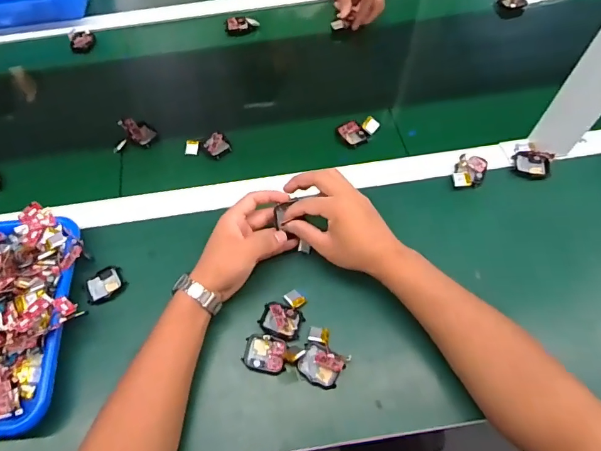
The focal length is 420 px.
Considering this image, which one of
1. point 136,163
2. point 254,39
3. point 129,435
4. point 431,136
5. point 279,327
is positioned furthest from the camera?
point 431,136

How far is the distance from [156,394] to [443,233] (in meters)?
0.417

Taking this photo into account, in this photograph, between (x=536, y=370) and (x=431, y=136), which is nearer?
(x=536, y=370)

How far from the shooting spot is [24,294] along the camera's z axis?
0.443 m

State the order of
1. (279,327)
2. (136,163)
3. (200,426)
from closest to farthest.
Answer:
1. (200,426)
2. (279,327)
3. (136,163)

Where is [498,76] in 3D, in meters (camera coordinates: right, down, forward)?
(0.491, -0.372, 1.068)

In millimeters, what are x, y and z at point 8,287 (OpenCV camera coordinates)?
(-319, 67, 437)

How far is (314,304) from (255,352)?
0.088 meters

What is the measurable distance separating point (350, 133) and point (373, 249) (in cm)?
23.4

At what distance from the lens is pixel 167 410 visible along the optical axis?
1.318 ft

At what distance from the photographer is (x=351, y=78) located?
1.093 m

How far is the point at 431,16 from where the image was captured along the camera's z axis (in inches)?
35.90

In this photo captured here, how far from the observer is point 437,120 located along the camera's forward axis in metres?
1.179

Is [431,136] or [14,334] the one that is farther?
[431,136]

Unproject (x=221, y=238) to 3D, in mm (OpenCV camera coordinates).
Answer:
(-87, 14, 452)

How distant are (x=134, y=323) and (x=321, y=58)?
0.829 m

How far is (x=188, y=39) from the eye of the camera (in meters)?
0.733

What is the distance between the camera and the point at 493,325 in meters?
0.399

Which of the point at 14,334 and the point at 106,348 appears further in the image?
the point at 106,348

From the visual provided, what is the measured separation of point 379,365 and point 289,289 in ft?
0.429

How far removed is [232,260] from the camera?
1.486 feet

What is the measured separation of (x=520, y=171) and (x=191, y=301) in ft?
1.479

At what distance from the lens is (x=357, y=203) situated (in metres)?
0.446
